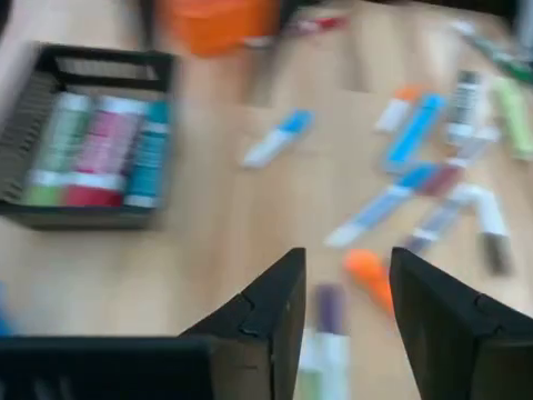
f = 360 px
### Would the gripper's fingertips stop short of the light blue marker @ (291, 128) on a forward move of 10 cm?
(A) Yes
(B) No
(A)

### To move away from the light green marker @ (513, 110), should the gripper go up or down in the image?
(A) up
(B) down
(B)

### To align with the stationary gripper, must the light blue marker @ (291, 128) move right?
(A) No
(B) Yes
(B)

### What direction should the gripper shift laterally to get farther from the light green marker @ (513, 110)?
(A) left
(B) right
(A)

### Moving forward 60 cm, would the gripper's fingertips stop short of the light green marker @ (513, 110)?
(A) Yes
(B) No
(B)

